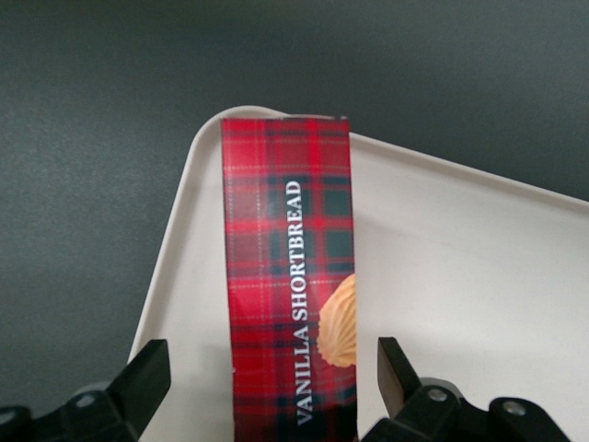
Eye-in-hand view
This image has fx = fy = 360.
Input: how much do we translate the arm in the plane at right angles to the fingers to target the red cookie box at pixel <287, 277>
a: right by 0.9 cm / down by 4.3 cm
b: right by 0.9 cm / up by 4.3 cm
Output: b: right by 0.9 cm / up by 4.3 cm
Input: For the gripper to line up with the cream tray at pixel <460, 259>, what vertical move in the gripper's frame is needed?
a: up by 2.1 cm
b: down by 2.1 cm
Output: a: up by 2.1 cm
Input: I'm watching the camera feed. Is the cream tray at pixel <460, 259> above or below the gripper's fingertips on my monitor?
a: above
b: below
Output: a: above
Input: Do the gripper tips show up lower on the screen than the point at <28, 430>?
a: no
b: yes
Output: a: no
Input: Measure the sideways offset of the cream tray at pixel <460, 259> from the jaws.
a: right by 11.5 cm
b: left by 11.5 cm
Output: a: right by 11.5 cm
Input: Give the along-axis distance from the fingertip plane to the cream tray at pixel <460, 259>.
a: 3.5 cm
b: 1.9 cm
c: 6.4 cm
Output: c: 6.4 cm
